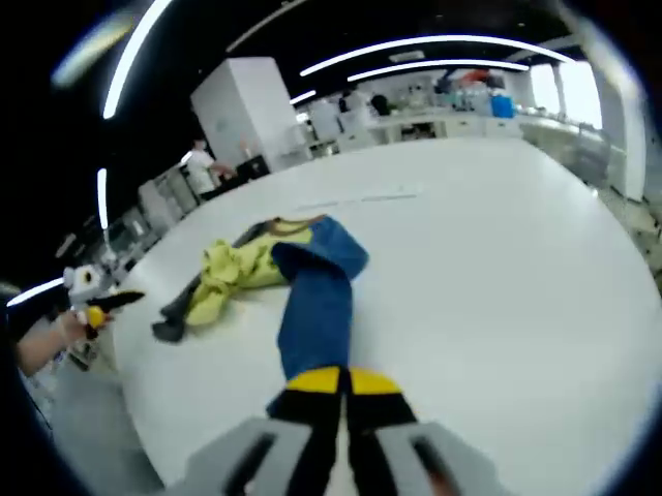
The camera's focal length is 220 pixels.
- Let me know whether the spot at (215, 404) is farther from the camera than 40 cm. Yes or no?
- No
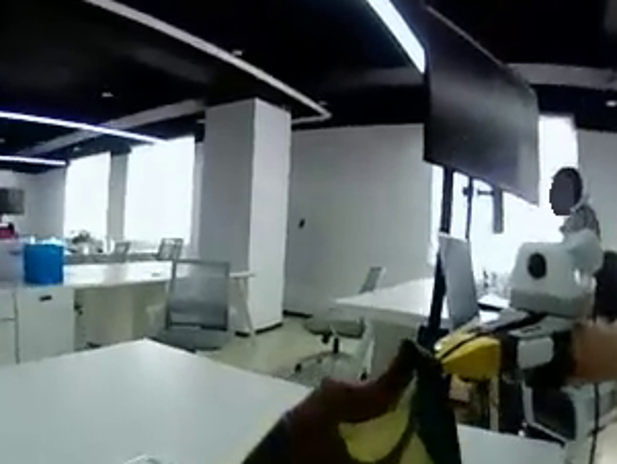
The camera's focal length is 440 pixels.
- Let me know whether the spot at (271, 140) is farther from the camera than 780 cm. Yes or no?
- No
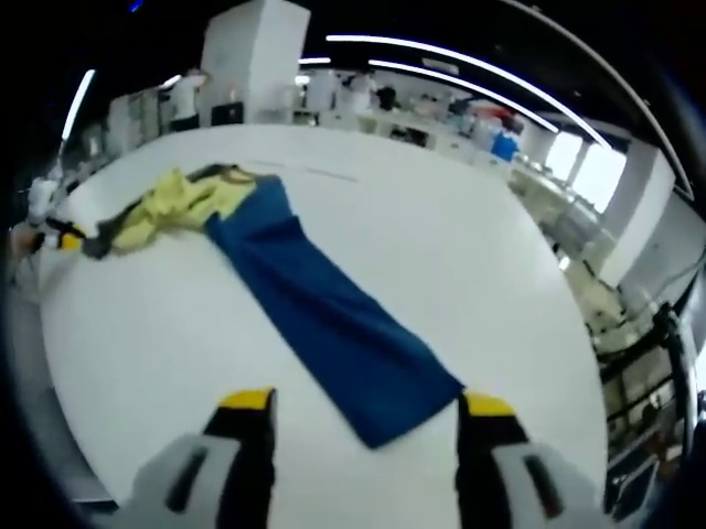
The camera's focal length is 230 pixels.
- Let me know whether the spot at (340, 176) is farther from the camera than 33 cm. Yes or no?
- Yes
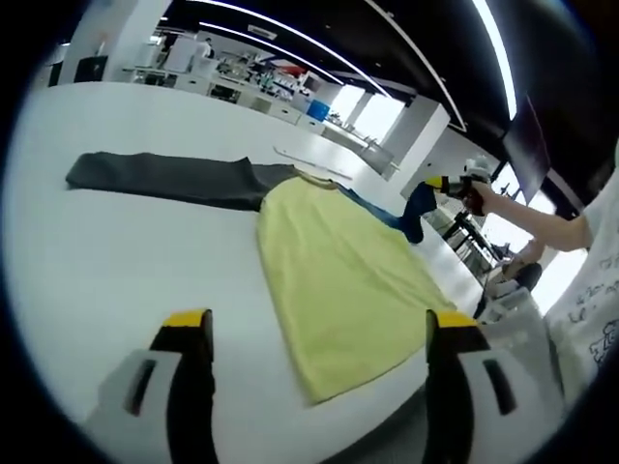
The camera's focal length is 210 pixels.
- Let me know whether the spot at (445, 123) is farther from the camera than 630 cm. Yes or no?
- No
